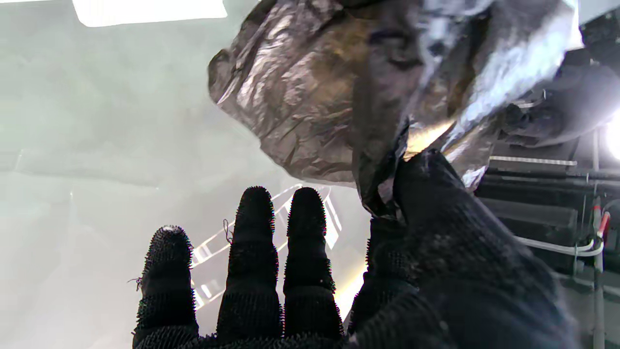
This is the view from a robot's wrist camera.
What is the depth value of pixel [450, 62]? Use meters. No need to be exact. Answer: 0.08 metres
How far do you reckon pixel [103, 156] is from pixel [351, 267]? Use meters. No need to be exact. Answer: 0.71 metres
Tell me the distance from the camera to pixel [351, 267]. Use meters. No need to be exact. Answer: 0.85 metres
Pixel [211, 39] or pixel [42, 44]: which one is nearer the camera? Answer: Pixel [42, 44]
So is pixel [82, 277] further from the camera than 0.6 metres, would you say? Reply YES or NO. Answer: NO
